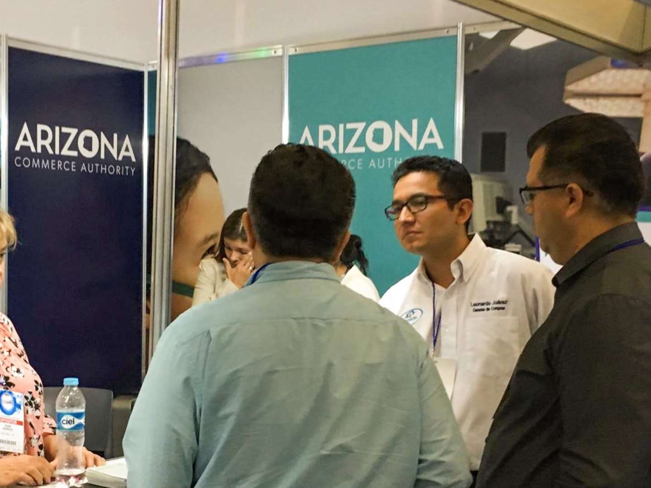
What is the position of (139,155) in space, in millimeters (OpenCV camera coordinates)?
(-1273, -610, 5661)

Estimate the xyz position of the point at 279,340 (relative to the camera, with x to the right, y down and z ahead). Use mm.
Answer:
(-70, 146, 1254)

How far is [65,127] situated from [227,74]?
1076mm

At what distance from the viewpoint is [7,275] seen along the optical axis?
4893 millimetres

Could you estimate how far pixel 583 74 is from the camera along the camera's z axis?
14.8 ft

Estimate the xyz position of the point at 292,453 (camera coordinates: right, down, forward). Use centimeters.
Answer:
(-5, 32, 126)

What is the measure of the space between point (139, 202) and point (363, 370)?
4642 mm

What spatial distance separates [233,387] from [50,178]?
13.9 feet

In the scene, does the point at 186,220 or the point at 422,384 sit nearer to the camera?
the point at 422,384

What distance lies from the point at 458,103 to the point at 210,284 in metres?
1.91

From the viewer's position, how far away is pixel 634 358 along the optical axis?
1.39m

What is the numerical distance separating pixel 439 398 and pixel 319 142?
11.5 feet

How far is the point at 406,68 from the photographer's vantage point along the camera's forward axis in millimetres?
4576

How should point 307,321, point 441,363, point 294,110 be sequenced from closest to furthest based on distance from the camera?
point 307,321
point 441,363
point 294,110

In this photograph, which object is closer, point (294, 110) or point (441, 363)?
point (441, 363)

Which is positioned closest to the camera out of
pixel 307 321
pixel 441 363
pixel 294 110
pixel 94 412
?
pixel 307 321

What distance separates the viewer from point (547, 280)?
2.29 m

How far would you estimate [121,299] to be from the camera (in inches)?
222

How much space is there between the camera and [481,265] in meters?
2.33

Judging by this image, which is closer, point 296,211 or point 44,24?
point 296,211

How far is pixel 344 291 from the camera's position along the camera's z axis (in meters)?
1.34

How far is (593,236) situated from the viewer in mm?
1612

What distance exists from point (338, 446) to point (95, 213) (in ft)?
14.6
